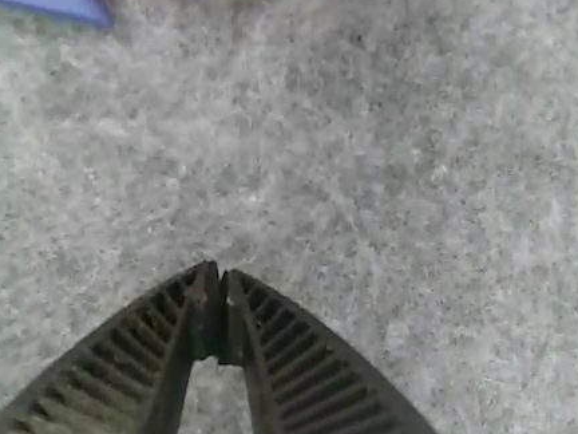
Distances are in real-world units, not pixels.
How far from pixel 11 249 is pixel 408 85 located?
0.325 ft

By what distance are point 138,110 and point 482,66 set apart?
88 millimetres

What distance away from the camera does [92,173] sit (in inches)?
4.98

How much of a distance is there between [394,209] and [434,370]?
0.041 metres

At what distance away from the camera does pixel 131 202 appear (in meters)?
0.129

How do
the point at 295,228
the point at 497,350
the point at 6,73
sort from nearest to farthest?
the point at 6,73
the point at 295,228
the point at 497,350

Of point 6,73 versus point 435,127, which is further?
point 435,127

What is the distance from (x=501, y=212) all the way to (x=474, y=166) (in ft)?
0.046

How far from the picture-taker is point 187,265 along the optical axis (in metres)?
0.134

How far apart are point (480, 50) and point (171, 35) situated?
0.079 m

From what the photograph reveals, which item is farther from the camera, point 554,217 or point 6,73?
point 554,217

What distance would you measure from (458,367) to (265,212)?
0.211 feet

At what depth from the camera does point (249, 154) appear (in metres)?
0.138

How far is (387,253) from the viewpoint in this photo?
151 mm

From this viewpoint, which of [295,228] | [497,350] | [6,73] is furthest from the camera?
[497,350]

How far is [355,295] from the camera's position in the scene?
149 mm

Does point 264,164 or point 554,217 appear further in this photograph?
point 554,217

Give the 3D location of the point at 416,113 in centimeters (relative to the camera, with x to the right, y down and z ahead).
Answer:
(3.1, -2.6, 15.2)

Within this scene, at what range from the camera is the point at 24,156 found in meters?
0.122

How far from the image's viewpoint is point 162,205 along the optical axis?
0.132 meters

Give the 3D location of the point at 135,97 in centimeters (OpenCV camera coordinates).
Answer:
(-3.3, -2.6, 12.8)

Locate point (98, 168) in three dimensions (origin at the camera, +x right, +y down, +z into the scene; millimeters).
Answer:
(-41, -10, 127)

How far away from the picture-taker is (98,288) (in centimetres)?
12.8
